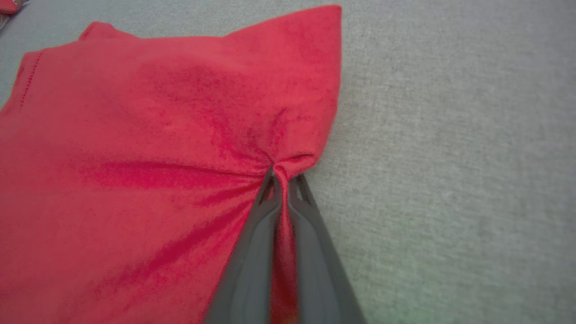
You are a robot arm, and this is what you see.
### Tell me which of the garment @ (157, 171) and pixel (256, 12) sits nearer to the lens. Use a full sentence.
Looking at the garment @ (157, 171) and pixel (256, 12), what sits nearer the lens is the garment @ (157, 171).

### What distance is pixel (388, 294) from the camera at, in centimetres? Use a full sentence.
The distance between the lens and pixel (388, 294) is 8.1cm.

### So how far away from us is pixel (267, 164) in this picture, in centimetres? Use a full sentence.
From the lens, pixel (267, 164) is about 10.3cm away.

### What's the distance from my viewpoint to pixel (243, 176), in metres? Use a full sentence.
The range from the camera to pixel (243, 176) is 0.104m.

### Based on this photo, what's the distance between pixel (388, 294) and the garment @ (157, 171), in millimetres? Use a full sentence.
distance from pixel (388, 294) to the garment @ (157, 171) is roughly 117mm

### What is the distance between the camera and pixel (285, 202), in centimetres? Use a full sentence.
Along the camera's viewing axis, pixel (285, 202) is 8.3cm out.

